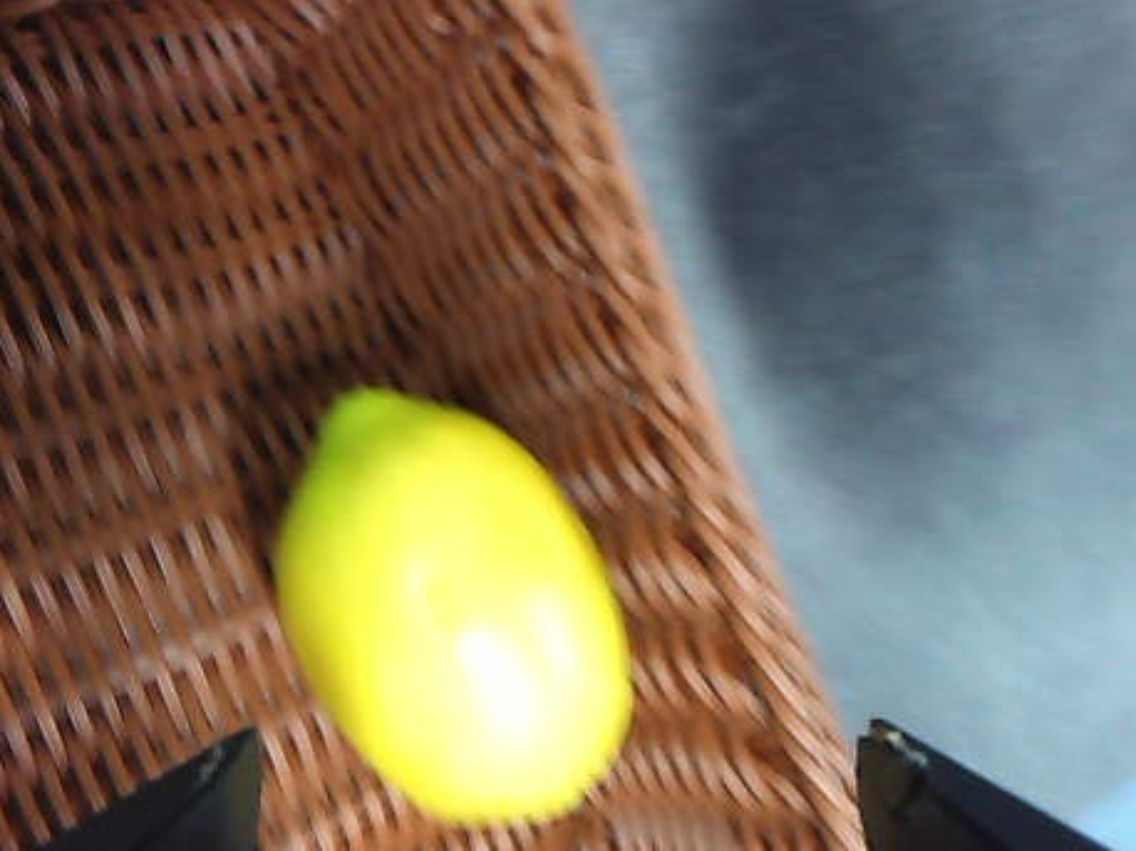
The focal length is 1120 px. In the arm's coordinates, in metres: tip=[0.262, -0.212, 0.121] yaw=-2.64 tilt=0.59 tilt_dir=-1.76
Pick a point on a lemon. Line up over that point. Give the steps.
Lemon: pixel (452, 611)
Going straight down, the gripper lands at: (434, 727)
Gap right in the image ≈ 0.002 m
Gap up in the image ≈ 0.018 m
Image right, in the arm's axes = (cos(yaw), sin(yaw)) = (cos(-2.64), sin(-2.64)) = (-0.877, -0.481)
Image up, in the arm's axes = (-sin(yaw), cos(yaw)) = (0.481, -0.877)
Move = gap right × image right + gap up × image up = 0.002 × (-0.877, -0.481) + 0.018 × (0.481, -0.877) = (0.007, -0.017) m
Goal = tip + move = (0.262, -0.212) + (0.007, -0.017) = (0.269, -0.229) m
Distance to move = √(0.007² + (-0.017)²) = 0.018 m
Lined up before the move (within 0.02 m)? 0.018 < 0.02, so yes
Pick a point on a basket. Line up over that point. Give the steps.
Basket: pixel (127, 435)
Going straight down, the gripper lands at: (434, 727)
Gap right in the image ≈ -0.045 m
Gap up in the image ≈ 0.052 m
Image right, in the arm's axes = (cos(yaw), sin(yaw)) = (cos(-2.64), sin(-2.64)) = (-0.877, -0.481)
Image up, in the arm's axes = (-sin(yaw), cos(yaw)) = (0.481, -0.877)
Move = gap right × image right + gap up × image up = -0.045 × (-0.877, -0.481) + 0.052 × (0.481, -0.877) = (0.064, -0.024) m
Goal = tip + move = (0.262, -0.212) + (0.064, -0.024) = (0.326, -0.236) m
Distance to move = √(0.064² + (-0.024)²) = 0.068 m
Lined up before the move (within 0.02 m)? 0.068 ≥ 0.02, so no
